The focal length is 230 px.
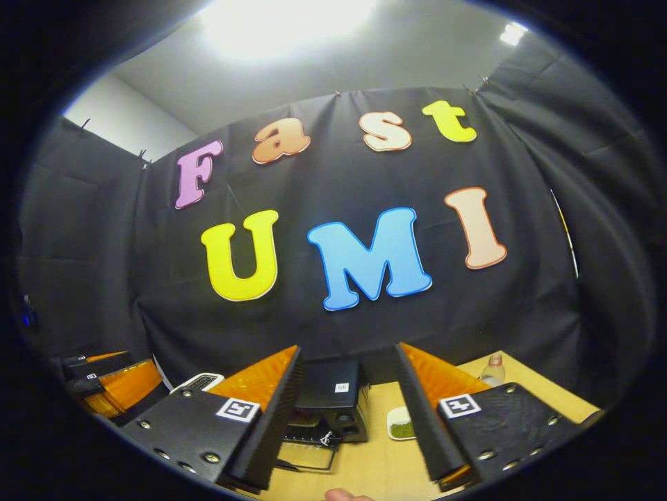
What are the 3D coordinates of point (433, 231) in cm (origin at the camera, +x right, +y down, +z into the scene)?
(30.8, -6.9, 64.0)

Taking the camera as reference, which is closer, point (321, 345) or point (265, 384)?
point (265, 384)

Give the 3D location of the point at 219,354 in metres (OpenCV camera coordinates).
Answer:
(-0.429, 0.432, 0.666)

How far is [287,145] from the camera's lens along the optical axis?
742 mm

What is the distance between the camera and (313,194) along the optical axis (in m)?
0.698

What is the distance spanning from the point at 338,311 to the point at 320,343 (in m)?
0.137

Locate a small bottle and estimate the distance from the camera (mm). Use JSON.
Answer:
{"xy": [492, 368], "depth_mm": 306}

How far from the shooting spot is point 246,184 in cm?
74.1

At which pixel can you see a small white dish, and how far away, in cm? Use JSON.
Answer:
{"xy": [400, 417], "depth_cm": 39.8}

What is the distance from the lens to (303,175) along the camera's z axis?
2.339ft

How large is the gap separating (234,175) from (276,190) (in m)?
0.214

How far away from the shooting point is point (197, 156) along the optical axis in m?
0.782

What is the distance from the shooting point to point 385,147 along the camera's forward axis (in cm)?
69.3

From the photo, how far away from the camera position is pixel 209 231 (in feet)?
2.406

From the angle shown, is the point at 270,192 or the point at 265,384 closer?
the point at 265,384

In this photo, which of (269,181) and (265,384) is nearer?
(265,384)

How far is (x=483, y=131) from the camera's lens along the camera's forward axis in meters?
0.648

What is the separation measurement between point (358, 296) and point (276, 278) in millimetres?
264

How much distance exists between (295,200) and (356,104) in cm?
55.6
